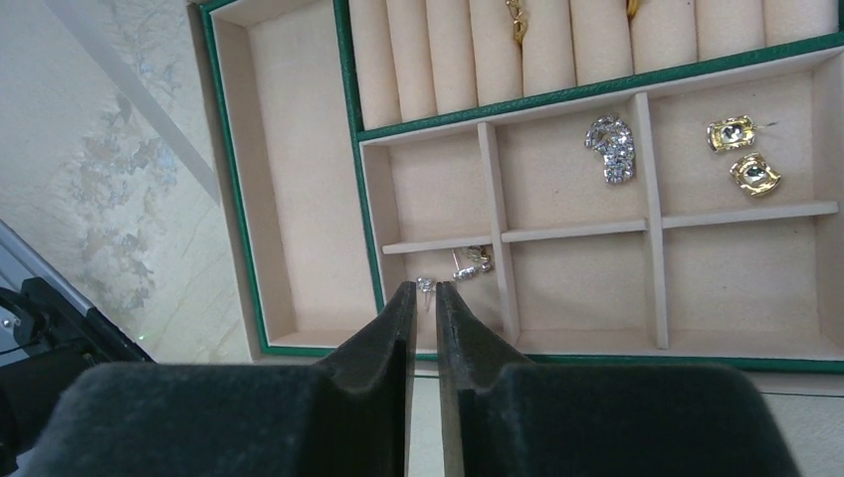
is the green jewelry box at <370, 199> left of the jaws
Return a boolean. true
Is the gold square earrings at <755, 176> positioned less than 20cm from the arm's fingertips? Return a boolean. true
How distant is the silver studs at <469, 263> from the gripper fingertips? approximately 3cm
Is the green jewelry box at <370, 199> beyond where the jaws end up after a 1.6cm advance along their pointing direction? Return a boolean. true
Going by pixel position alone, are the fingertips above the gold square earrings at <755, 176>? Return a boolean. false
